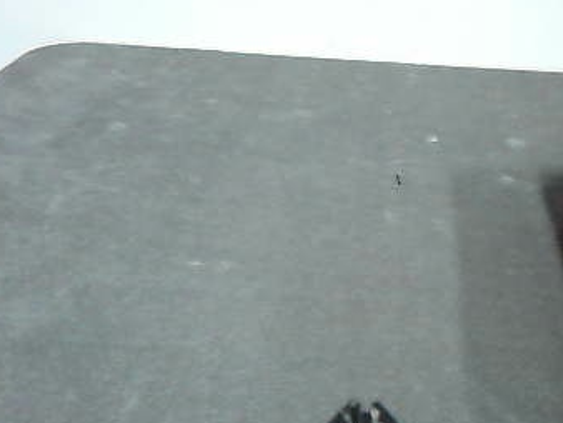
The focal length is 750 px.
The camera depth at the surface at x=528, y=362 is 13.0 inches.
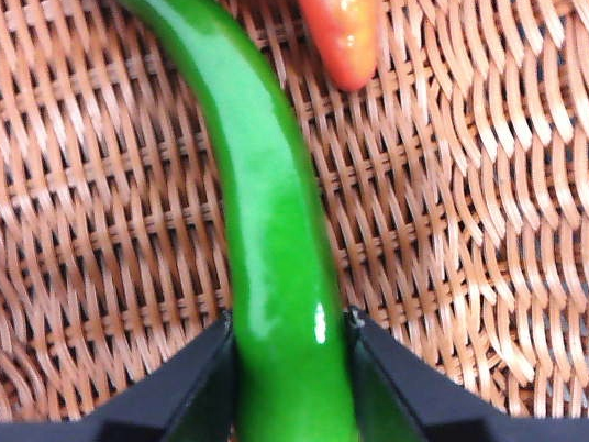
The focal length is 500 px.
The camera depth at the wicker basket seen at x=506, y=234 is 6.1 inches.
